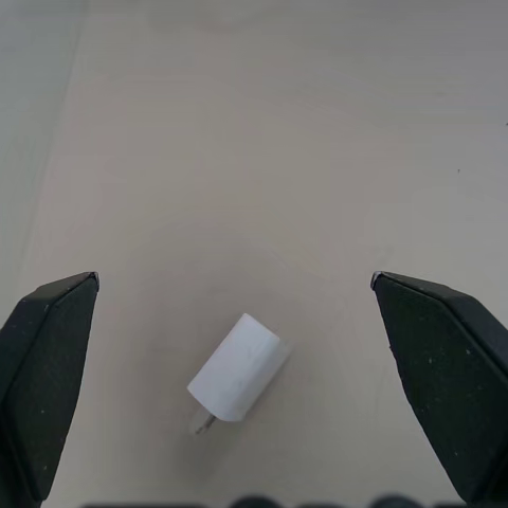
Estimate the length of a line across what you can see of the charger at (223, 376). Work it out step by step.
Physical span ≈ 2.9 cm
Edges: (205, 362), (256, 400)
Span in the image = √((256 − 205)² + (400 − 362)²) = 64 px
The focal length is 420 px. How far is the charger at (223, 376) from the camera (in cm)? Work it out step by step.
Distance from the camera = focal length × physical span ÷ span in the image = 420 × 2.9 ÷ 64 = 19.0 cm
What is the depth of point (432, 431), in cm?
7.9
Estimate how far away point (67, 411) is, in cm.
8.0
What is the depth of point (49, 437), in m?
0.071
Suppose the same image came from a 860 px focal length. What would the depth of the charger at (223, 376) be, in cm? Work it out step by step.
Distance from the camera = focal length × physical span ÷ span in the image = 860 × 2.9 ÷ 64 = 39.0 cm
